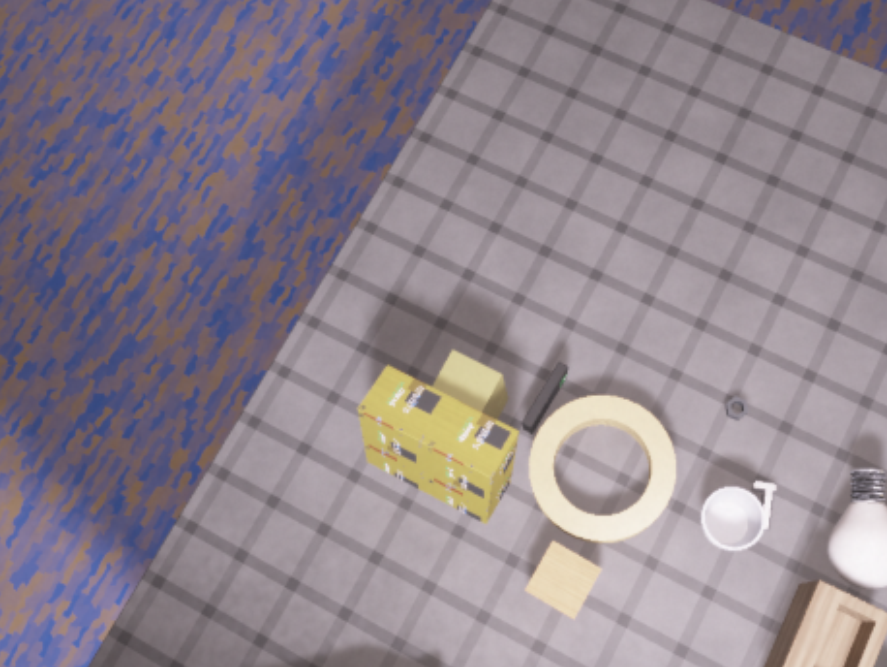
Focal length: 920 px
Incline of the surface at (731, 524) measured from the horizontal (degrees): 0
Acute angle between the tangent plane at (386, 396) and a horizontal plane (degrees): 15
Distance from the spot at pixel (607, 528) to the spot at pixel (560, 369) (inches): 5.1
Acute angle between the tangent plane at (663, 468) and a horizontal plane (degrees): 0
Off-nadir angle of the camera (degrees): 19
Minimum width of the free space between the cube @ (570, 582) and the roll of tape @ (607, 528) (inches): 0.5
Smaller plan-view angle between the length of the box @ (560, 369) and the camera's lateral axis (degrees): 58
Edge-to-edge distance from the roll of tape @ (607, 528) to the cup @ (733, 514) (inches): 1.0
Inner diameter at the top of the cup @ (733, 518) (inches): 1.7
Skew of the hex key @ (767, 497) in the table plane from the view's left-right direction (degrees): 78
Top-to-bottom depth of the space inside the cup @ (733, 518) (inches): 1.2
